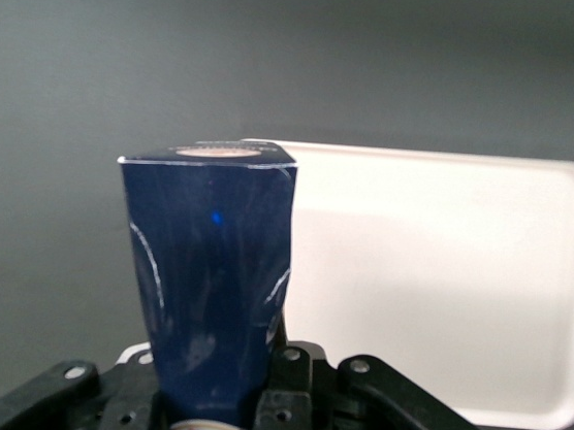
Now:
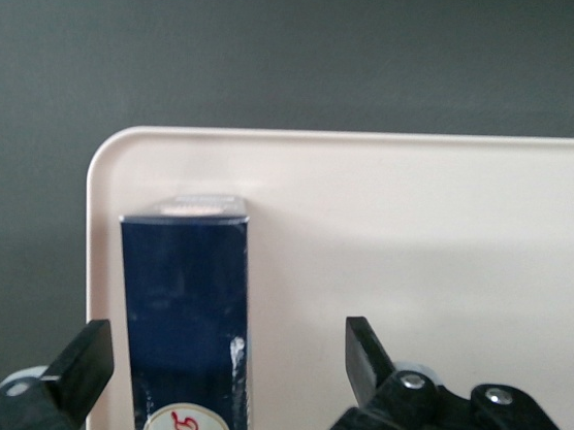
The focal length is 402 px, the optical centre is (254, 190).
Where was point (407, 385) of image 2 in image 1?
on the gripper
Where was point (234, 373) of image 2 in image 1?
moved
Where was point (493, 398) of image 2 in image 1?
on the gripper
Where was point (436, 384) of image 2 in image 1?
on the gripper
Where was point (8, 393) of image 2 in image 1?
on the gripper
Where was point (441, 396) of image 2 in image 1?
on the gripper
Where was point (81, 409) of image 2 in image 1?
on the gripper
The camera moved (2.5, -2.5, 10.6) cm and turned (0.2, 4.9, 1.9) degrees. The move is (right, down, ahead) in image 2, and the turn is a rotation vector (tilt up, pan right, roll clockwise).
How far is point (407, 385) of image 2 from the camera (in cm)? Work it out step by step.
In image 1: it moves with the camera, so can't triangulate
Estimated depth: about 10.0 cm
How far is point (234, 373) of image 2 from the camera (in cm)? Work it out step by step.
In image 1: it moved, so can't triangulate
Estimated depth: about 17.3 cm
